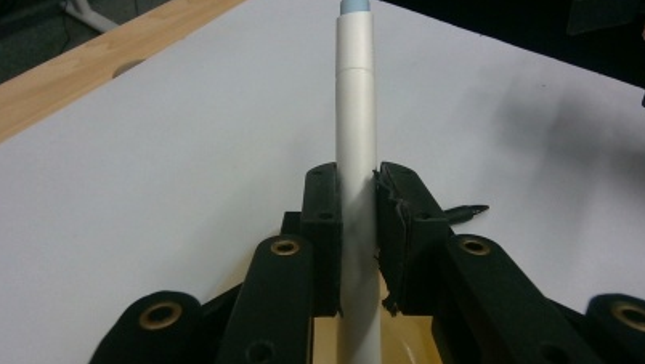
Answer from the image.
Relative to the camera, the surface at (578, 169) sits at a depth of 0.273 m.
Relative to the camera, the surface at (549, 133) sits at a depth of 0.296 m.
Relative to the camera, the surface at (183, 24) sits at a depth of 0.396 m.
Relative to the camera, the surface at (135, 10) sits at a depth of 1.538 m.
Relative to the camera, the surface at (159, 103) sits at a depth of 0.284 m.
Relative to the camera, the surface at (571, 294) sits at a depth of 0.209 m.
